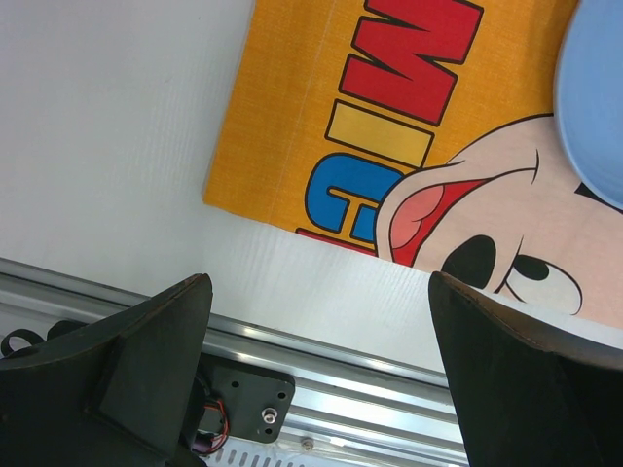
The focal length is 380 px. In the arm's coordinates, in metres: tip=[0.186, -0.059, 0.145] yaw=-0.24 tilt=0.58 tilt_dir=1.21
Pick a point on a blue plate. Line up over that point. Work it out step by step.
Blue plate: at (589, 75)
Going straight down, the gripper lands at: (306, 208)
Error right in the image ≈ 0.189 m
Error up in the image ≈ 0.089 m
Image right, in the arm's axes = (cos(yaw), sin(yaw)) = (cos(-0.24), sin(-0.24)) = (0.971, -0.238)
Image up, in the arm's axes = (-sin(yaw), cos(yaw)) = (0.238, 0.971)
Move = error right × image right + error up × image up = 0.189 × (0.971, -0.238) + 0.089 × (0.238, 0.971) = (0.205, 0.041) m
Goal = tip + move = (0.186, -0.059) + (0.205, 0.041) = (0.391, -0.018) m
Length of the move = √(0.205² + 0.041²) = 0.209 m
Lined up before moving (within 0.02 m)? 0.209 ≥ 0.02, so no
